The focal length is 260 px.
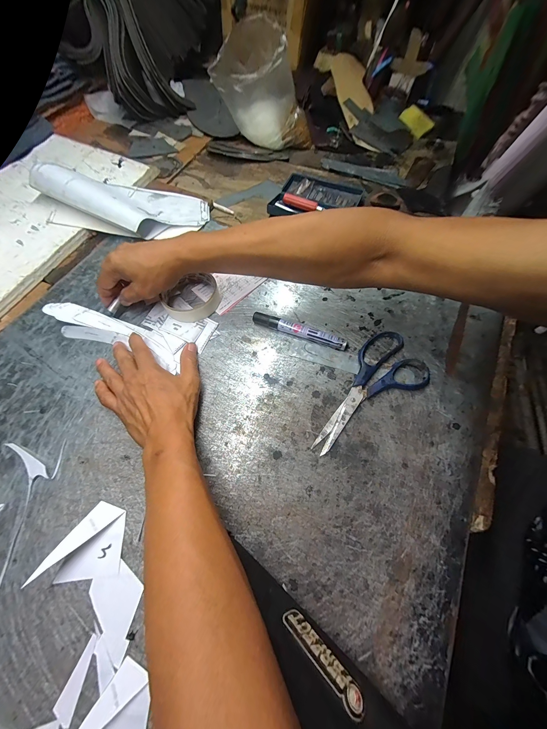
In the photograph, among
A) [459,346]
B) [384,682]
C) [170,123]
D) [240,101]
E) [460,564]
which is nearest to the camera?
[384,682]

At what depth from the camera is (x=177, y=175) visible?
0.576 metres

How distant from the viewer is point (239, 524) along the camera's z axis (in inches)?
10.27

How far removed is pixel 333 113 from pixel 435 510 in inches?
34.90

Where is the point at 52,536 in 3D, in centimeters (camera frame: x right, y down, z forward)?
(-22.3, 17.4, 25.9)

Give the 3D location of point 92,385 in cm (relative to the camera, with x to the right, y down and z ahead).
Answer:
(-23.5, 2.8, 33.2)

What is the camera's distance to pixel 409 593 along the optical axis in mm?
231

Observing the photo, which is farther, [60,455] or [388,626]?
[60,455]

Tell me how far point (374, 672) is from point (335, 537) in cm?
9.5

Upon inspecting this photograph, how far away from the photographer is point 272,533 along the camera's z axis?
10.14 inches

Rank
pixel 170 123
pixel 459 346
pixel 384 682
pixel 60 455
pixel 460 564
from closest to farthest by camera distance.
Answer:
pixel 384 682 < pixel 460 564 < pixel 60 455 < pixel 459 346 < pixel 170 123

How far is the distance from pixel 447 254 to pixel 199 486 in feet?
0.919

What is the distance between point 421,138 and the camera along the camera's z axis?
2.221ft

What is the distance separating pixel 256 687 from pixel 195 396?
0.746 feet

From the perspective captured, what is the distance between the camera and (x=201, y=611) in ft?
0.486

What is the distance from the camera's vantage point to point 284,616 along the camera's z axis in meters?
0.197

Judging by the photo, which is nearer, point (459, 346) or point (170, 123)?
point (459, 346)

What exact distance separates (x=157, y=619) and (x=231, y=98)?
0.817 metres

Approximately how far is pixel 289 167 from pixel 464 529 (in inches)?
28.17

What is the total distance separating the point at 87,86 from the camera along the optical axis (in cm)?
62.1

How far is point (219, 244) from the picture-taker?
29.0cm

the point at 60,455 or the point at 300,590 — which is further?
the point at 60,455

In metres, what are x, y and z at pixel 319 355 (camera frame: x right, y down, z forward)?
(0.061, -0.011, 0.341)
